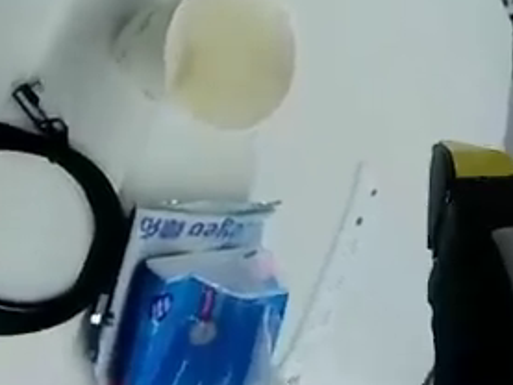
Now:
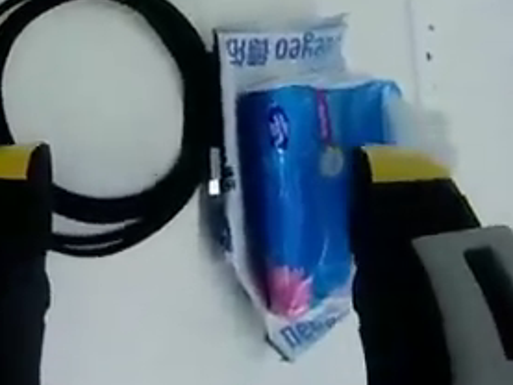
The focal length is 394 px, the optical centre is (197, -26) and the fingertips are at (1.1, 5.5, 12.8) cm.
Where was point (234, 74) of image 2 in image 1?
[141, 244]
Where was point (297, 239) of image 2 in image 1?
[149, 380]
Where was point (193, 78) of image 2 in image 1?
[103, 234]
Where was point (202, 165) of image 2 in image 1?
[91, 299]
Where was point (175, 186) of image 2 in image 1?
[65, 303]
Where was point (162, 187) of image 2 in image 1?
[53, 303]
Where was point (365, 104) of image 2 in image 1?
[249, 307]
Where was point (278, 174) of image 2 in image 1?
[148, 338]
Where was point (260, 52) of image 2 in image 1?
[173, 230]
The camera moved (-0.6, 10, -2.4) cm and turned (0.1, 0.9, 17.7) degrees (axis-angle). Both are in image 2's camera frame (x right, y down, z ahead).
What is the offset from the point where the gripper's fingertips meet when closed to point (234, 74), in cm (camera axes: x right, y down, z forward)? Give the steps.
Same point in image 1: (141, 244)
Lens distortion: too large to triangulate
Estimated depth ≈ 19.9 cm
Right of the camera ≈ 1.9 cm
Down from the camera ≈ 5.2 cm
From the fingertips = (right, down, depth) - fingertips = (1.9, 5.2, 19.9) - (1.1, 5.5, 12.8) = (0.8, -0.3, 7.1) cm
Is that point where the fingertips would close? no
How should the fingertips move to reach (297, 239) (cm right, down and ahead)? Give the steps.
Same point in image 1: (149, 380)
Lens distortion: too large to triangulate
Estimated depth ≈ 15.5 cm
Right of the camera ≈ 4.8 cm
Down from the camera ≈ 12.9 cm
From the fingertips = (right, down, depth) - fingertips = (4.8, 12.9, 15.5) - (1.1, 5.5, 12.8) = (3.7, 7.4, 2.7) cm
Is that point where the fingertips would close? no
